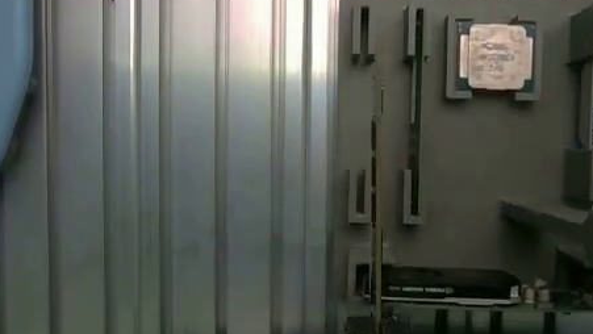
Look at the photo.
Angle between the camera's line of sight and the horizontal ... 85 degrees
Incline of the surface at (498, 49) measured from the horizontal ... 2 degrees
